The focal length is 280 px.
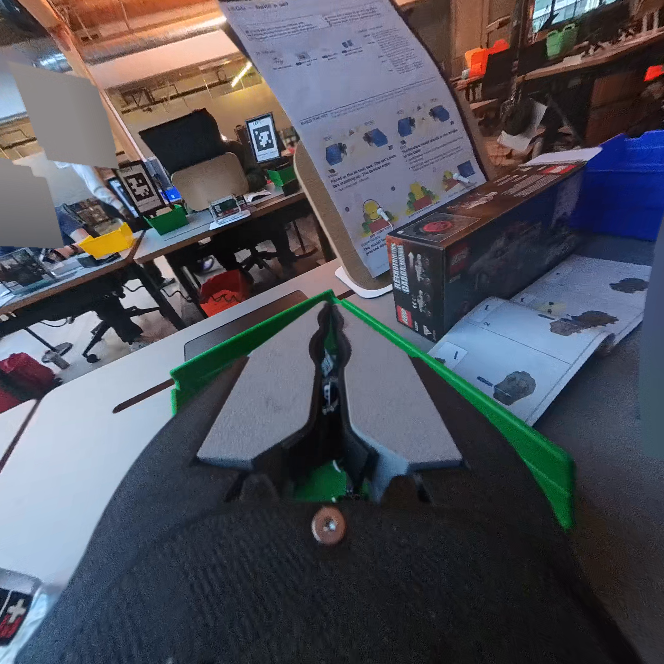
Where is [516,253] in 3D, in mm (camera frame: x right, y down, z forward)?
(236, -101, 356)

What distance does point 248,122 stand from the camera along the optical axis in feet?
7.201

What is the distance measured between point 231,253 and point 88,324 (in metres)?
1.870

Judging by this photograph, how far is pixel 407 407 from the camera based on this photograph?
0.078 metres

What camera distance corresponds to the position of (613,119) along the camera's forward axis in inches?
106.76

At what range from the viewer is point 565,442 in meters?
0.248

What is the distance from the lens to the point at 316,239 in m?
2.921

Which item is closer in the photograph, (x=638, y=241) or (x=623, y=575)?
(x=623, y=575)

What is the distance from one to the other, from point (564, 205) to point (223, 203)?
1609mm

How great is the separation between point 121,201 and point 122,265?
0.957 metres

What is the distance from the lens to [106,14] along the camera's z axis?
14.389 ft

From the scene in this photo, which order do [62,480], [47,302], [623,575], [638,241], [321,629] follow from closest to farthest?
1. [321,629]
2. [623,575]
3. [62,480]
4. [638,241]
5. [47,302]

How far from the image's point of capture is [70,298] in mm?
1471

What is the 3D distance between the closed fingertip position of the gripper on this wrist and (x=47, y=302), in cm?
197.0

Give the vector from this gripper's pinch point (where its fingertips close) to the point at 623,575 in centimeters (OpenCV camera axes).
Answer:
(18.9, 17.3, 2.8)

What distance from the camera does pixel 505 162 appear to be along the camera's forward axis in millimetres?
3137

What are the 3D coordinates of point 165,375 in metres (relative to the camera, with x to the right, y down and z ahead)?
(-0.289, 0.075, 0.484)

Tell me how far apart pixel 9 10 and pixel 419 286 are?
6.290m

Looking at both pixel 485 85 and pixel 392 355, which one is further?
pixel 485 85

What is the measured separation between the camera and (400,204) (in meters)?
0.424

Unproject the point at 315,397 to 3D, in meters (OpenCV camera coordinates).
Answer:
(-0.005, 0.019, 0.081)

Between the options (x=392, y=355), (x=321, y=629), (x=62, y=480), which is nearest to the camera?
(x=321, y=629)

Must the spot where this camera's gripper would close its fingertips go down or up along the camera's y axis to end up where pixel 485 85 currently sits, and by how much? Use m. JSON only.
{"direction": "up", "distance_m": 3.574}

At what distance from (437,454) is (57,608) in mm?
74

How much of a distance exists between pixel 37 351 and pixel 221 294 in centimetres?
218.0

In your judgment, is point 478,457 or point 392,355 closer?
point 478,457

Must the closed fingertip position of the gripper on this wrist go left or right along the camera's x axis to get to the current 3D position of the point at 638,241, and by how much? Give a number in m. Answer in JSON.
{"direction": "right", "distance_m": 0.475}
